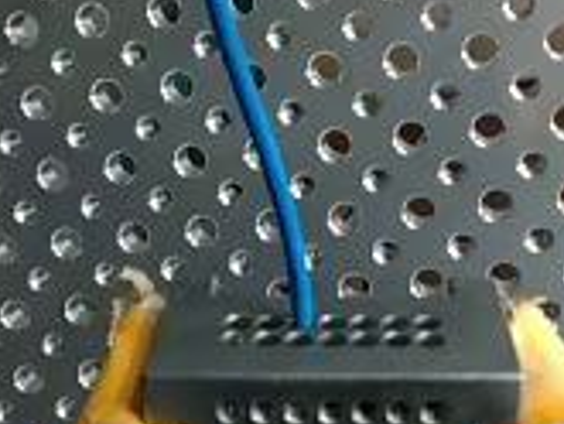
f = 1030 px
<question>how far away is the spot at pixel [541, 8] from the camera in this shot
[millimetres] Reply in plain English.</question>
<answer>The z-distance from the camera to the spot at pixel [541, 8] is 249 mm.</answer>
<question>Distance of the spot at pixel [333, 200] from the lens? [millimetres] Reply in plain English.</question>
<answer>The depth of the spot at pixel [333, 200] is 273 mm.</answer>
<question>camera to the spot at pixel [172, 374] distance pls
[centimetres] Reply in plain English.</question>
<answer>The spot at pixel [172, 374] is at a depth of 11.0 cm.</answer>
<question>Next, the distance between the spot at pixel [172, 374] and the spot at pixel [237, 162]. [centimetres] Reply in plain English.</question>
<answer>Measured in 3D, the distance from the spot at pixel [172, 374] to the spot at pixel [237, 162] is 16.8 cm.</answer>
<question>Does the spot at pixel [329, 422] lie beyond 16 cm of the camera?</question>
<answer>No</answer>
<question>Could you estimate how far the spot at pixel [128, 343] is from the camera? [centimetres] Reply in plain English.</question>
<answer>From the viewpoint of this photo, the spot at pixel [128, 343] is 12.3 cm away.</answer>
